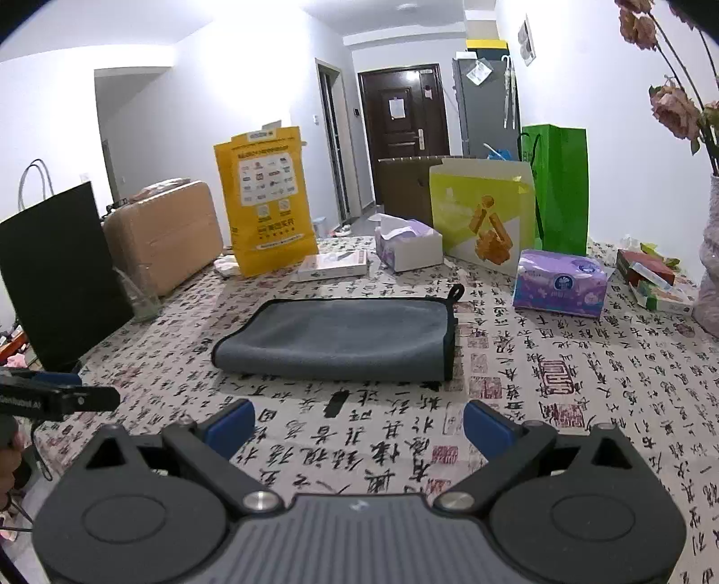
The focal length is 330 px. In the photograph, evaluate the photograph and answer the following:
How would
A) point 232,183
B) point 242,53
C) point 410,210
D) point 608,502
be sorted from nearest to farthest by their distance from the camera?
point 608,502 → point 232,183 → point 410,210 → point 242,53

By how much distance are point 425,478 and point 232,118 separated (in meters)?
3.37

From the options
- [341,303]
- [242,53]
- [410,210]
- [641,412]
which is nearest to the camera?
[641,412]

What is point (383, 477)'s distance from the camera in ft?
0.82

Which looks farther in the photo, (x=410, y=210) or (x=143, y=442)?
(x=410, y=210)

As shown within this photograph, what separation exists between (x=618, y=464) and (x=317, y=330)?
0.40 metres

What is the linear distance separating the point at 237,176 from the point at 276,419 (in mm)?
498

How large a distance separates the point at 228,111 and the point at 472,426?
3.43 m

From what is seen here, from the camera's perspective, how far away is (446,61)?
3.40 meters

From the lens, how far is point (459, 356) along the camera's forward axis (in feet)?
1.23

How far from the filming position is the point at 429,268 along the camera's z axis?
1.990 ft

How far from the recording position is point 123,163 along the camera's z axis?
309.4cm

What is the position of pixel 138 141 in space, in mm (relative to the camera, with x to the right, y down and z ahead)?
(-2660, -2175, 2883)

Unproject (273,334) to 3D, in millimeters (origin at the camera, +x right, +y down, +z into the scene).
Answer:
(-116, 15, 434)

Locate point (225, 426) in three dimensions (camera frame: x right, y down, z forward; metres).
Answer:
(-0.047, 0.035, 0.105)

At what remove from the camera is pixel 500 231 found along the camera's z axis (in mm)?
513

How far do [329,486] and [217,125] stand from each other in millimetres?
3439

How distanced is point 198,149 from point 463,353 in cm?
352.1

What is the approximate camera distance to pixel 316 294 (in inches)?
22.67

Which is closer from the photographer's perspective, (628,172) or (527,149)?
(527,149)

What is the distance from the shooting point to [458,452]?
0.26 m

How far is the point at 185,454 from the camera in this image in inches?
2.68

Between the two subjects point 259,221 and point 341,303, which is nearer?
point 341,303
